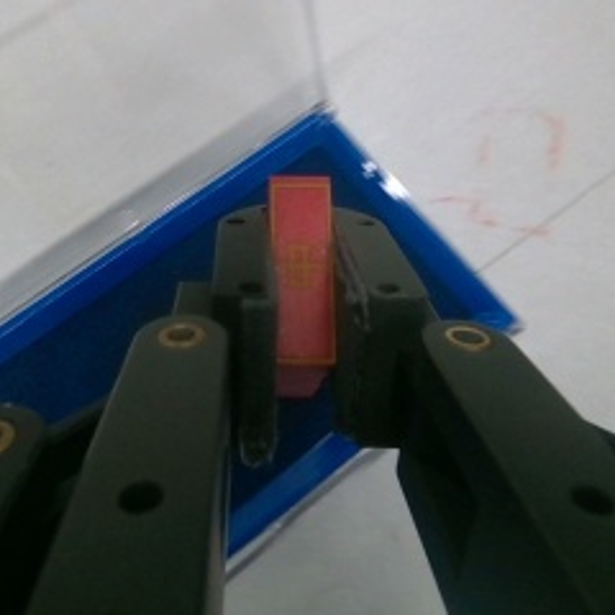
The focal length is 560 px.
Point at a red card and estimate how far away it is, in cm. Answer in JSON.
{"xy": [303, 275], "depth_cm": 10.3}
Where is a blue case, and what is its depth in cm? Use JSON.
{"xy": [98, 326], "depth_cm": 14.9}
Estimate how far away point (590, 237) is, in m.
0.171
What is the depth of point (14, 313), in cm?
14.5
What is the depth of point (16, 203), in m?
0.174
